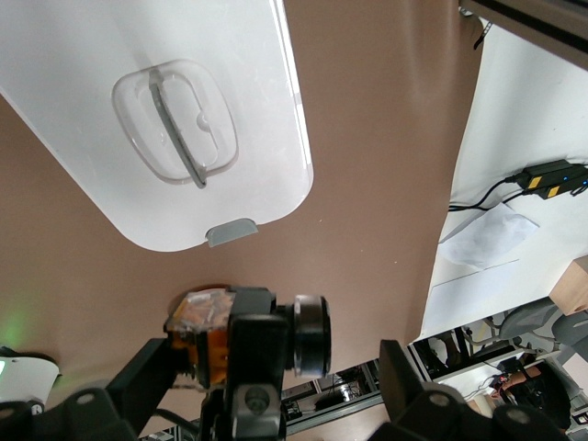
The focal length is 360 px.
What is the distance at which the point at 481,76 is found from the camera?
57.4 centimetres

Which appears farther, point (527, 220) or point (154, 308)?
point (527, 220)

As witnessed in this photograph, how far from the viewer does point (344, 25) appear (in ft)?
1.498

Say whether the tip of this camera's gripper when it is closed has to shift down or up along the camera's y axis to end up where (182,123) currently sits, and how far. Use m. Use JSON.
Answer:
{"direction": "up", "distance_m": 0.157}

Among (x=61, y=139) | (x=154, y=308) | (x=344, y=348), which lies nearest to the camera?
(x=61, y=139)

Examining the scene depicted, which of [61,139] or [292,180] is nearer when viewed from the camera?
[61,139]

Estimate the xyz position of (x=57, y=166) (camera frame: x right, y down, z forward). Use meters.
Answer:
(-0.328, -0.079, 0.483)

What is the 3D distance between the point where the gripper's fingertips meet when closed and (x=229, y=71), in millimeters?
252

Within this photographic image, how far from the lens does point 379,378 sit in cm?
14.9

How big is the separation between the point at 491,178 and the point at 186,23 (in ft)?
2.329

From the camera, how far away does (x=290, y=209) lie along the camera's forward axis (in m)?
0.447

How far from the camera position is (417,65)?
519 millimetres

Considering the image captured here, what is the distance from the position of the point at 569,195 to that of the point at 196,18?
99.7cm

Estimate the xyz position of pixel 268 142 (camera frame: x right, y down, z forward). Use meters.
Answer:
(-0.030, -0.086, 0.376)

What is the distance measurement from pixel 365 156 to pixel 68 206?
0.478m

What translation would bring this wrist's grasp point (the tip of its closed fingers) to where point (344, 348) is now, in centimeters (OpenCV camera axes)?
(16.8, 34.6, 100.5)

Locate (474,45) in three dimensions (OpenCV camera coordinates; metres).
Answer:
(0.257, -0.259, 0.511)

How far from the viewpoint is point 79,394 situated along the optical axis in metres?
0.104

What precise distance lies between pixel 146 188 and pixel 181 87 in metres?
0.119

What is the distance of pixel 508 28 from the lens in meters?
0.391

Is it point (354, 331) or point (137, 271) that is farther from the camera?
point (354, 331)

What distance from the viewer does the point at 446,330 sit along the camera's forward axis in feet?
4.434

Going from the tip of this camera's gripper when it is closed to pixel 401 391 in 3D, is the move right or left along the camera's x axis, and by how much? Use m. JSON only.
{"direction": "right", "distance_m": 0.045}

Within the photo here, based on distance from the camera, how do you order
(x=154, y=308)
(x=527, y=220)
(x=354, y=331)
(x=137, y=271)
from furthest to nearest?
(x=354, y=331), (x=527, y=220), (x=154, y=308), (x=137, y=271)

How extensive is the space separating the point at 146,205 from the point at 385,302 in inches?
31.33

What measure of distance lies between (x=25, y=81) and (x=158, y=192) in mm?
146

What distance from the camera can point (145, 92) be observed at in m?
0.305
